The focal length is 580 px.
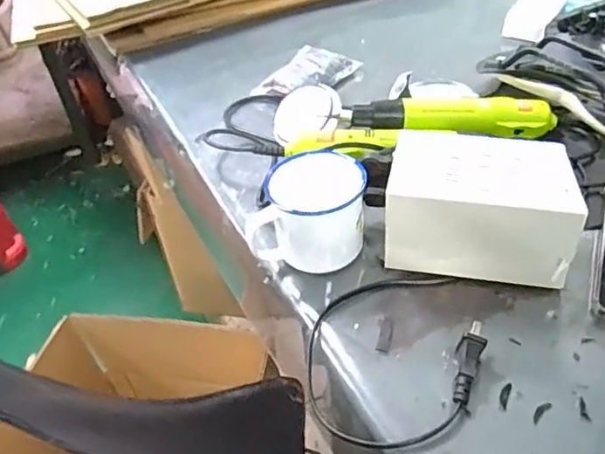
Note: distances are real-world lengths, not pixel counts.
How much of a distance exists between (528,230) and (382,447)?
0.668 ft

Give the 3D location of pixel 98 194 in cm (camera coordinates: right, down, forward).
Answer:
(-65.7, -10.8, 196.2)

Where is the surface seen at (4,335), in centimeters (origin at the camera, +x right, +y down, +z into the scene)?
(-78.7, 28.8, 164.7)

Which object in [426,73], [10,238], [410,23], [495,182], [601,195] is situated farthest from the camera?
[10,238]

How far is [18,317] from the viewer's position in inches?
65.66

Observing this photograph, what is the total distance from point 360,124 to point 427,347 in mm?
267

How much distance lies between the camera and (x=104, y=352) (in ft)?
2.906

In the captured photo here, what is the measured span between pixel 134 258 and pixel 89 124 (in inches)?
25.23

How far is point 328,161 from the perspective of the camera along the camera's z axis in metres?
0.518

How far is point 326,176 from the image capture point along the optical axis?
51.1cm

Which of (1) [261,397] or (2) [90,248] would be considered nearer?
(1) [261,397]

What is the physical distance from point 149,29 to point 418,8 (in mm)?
425

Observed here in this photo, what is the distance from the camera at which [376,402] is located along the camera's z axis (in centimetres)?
44.4

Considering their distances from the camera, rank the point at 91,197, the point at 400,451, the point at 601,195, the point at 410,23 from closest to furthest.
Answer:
the point at 400,451, the point at 601,195, the point at 410,23, the point at 91,197

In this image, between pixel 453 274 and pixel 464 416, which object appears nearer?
pixel 464 416

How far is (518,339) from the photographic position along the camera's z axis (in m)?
0.466

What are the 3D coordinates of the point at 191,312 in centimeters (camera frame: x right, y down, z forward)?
(-25.3, 19.8, 138.9)

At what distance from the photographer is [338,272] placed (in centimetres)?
56.8

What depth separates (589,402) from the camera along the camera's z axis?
417 mm

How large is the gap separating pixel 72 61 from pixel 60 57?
0.047 m

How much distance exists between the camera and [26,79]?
7.444 ft

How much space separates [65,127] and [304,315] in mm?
1817

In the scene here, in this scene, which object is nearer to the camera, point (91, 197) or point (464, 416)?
point (464, 416)
